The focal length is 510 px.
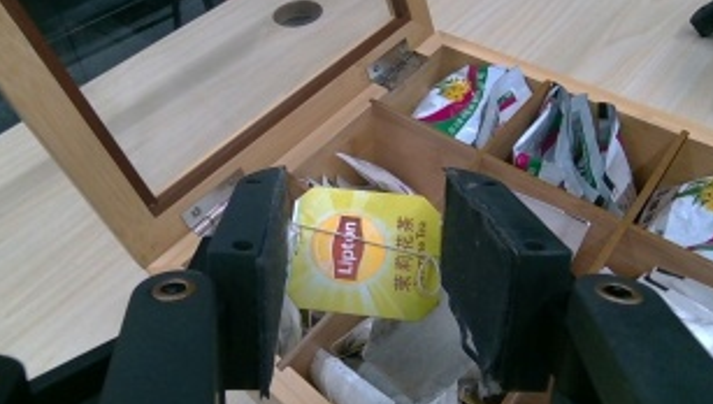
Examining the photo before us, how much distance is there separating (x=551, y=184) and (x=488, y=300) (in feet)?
0.555

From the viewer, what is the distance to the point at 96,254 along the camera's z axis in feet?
1.064

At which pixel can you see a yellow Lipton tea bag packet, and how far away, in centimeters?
(365, 251), 10.7 centimeters

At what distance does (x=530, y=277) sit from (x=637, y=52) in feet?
1.365

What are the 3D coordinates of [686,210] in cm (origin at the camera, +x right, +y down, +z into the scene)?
(15.3, 0.4, 24.4)

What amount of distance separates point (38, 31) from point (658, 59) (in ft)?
1.402

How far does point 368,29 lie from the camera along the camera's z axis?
0.982 ft

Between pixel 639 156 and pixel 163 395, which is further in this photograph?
pixel 639 156

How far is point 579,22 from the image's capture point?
44.7 centimetres

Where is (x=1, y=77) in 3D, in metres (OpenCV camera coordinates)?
(-0.130, -0.045, 0.174)

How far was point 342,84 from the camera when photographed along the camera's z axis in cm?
28.3

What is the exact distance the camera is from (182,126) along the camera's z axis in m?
0.233

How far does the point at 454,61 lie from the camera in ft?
1.043

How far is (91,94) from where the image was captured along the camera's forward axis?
7.93 inches

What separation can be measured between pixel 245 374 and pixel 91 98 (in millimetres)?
169

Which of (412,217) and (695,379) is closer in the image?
(695,379)

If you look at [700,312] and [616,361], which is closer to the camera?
[616,361]

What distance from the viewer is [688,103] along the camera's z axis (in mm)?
375
